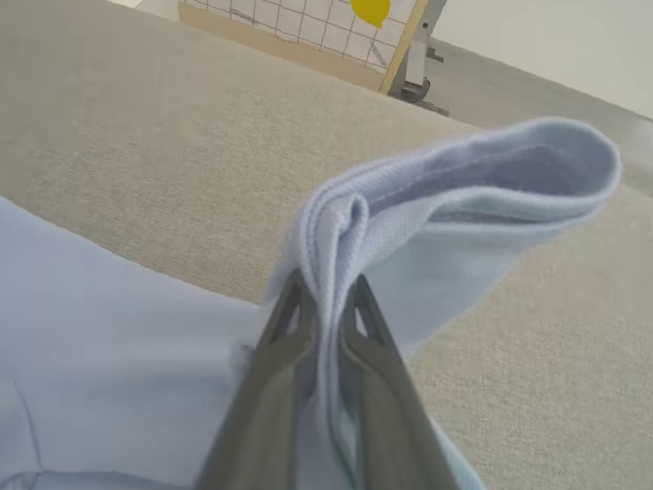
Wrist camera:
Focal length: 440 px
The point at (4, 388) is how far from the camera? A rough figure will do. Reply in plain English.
Approximately 0.20 m.

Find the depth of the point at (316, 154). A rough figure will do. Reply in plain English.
Maybe 0.35 m.

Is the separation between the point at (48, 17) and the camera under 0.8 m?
yes

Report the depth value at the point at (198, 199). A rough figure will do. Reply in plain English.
About 0.30 m.

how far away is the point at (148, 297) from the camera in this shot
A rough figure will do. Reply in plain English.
That's 0.23 m.

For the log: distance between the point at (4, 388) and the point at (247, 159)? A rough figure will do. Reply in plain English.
Close to 0.20 m.

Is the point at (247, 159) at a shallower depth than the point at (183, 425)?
no

